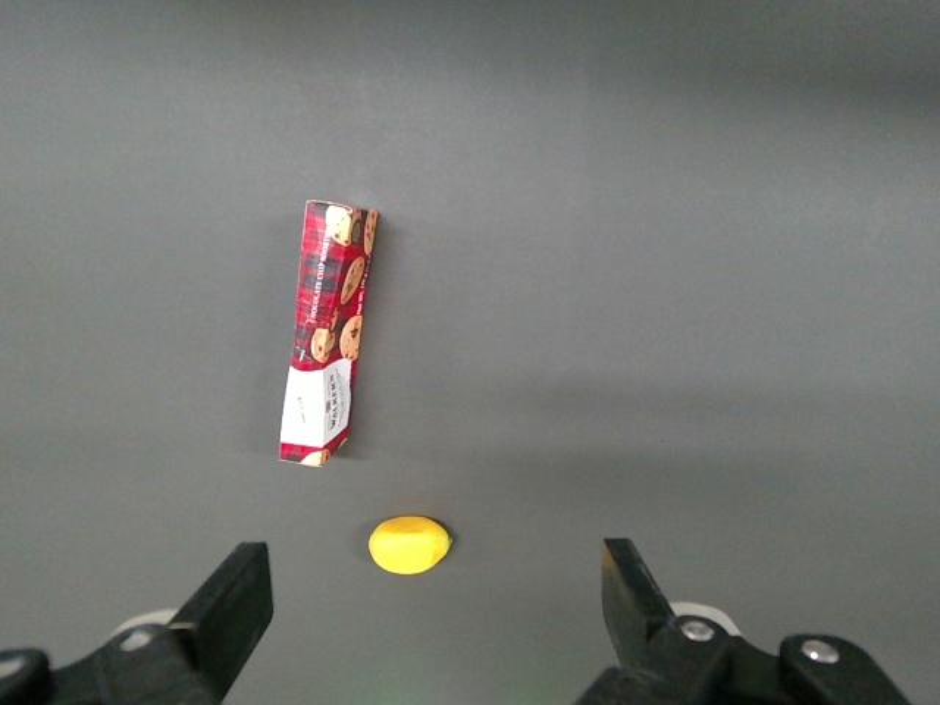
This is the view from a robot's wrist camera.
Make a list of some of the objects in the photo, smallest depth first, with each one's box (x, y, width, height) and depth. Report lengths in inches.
red cookie box: [279, 201, 100, 265]; 18.2 in
yellow lemon: [369, 516, 83, 58]; 22.3 in

